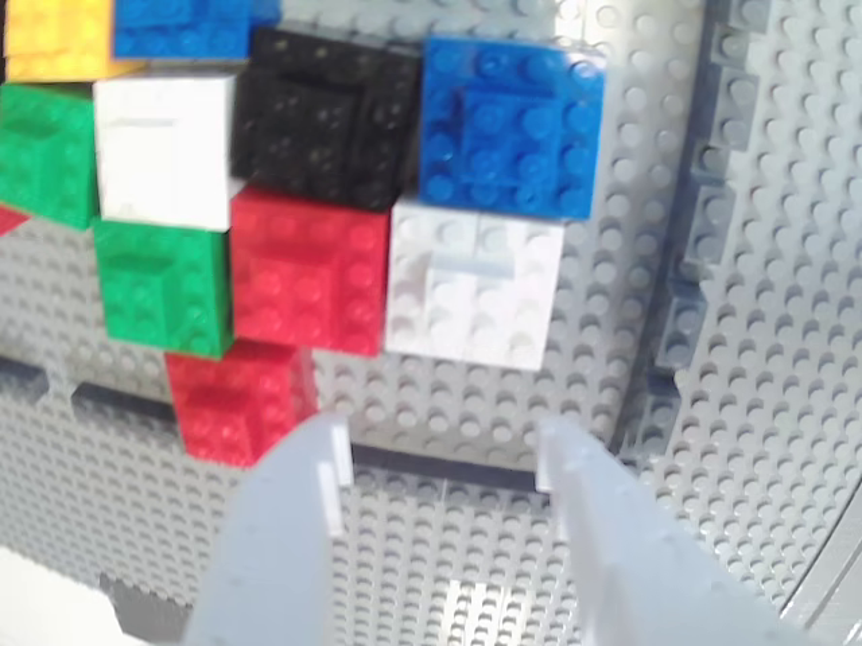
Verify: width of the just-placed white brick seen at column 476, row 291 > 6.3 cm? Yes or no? No
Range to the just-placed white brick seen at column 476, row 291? Around 135 mm
